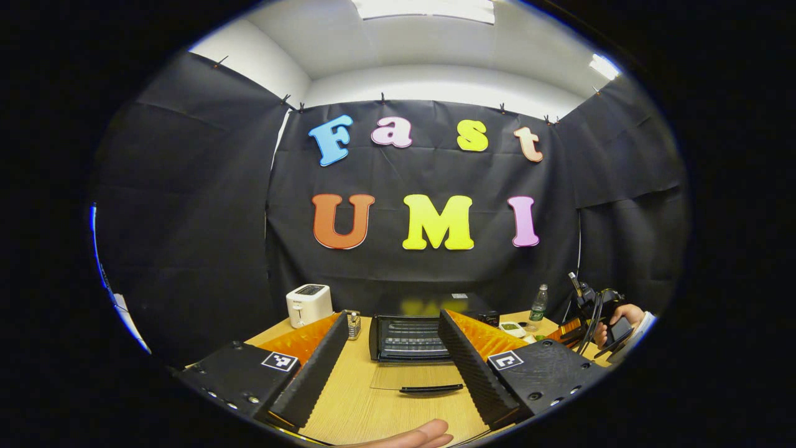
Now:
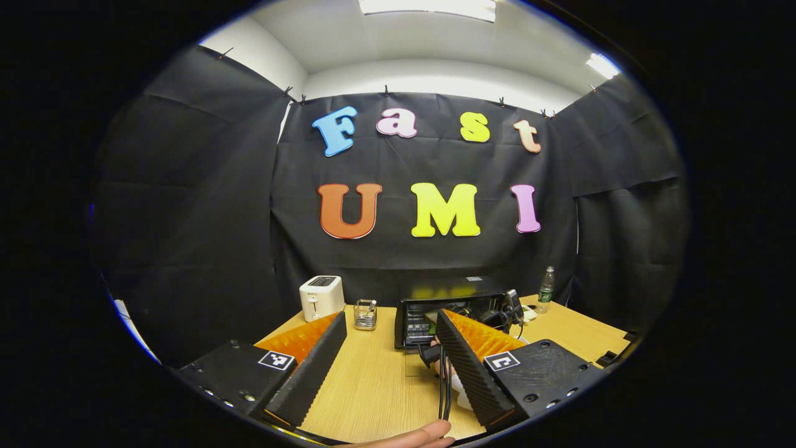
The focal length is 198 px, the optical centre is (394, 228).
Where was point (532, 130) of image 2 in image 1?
[534, 138]
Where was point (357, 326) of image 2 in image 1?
hidden
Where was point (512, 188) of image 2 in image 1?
[510, 200]
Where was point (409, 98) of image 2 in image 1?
[405, 105]
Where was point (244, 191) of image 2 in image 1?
[240, 200]
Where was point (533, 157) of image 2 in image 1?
[534, 167]
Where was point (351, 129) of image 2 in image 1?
[346, 139]
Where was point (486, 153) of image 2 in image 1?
[484, 163]
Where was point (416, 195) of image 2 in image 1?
[408, 206]
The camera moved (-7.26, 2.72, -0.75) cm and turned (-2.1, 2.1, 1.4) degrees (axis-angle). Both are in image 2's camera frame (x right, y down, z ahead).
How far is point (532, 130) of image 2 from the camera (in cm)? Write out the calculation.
In image 1: (534, 138)
Lens distortion: too large to triangulate
Depth by eye ≈ 88.9 cm
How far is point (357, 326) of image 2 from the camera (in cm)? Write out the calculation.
In image 1: hidden, so can't triangulate
Depth by eye ≈ 56.0 cm
